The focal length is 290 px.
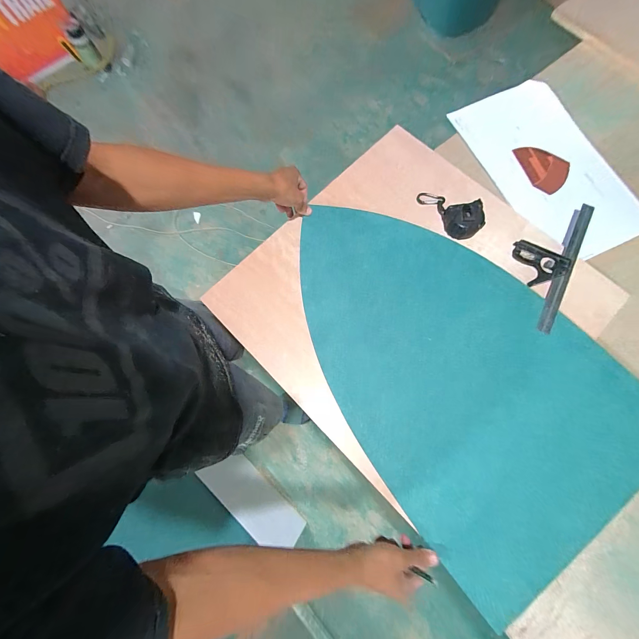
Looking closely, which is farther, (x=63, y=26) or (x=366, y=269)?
(x=63, y=26)

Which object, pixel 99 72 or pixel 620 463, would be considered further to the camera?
pixel 99 72

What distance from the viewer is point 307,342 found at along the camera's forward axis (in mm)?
554

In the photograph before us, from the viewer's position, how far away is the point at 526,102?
0.644 m

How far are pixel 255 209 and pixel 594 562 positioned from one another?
1.687 meters

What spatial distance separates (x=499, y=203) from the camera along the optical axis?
0.605 meters

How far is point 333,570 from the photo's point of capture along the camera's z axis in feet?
1.264

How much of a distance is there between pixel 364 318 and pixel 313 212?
25.3 cm

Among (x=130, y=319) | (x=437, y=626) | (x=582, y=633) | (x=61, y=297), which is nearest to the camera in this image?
(x=61, y=297)

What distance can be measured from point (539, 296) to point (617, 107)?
1.682 feet

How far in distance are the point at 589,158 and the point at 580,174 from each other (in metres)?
0.041

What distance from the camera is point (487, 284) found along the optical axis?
55.1cm

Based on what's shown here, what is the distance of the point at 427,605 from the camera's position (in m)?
1.143

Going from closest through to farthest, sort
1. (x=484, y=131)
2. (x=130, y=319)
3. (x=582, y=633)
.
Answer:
(x=130, y=319), (x=582, y=633), (x=484, y=131)

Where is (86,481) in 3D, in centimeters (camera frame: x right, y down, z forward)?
(-17.4, 12.1, 21.4)

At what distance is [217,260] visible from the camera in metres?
1.509

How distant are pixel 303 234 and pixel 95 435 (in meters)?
0.487

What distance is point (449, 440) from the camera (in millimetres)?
493

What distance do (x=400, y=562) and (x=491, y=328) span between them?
41.3cm

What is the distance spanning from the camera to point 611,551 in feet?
1.527

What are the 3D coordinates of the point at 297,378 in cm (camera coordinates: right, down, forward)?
(-4.0, 11.0, 53.8)

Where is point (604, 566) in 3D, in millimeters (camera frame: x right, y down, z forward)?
(466, 403, 460)

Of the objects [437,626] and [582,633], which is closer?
[582,633]
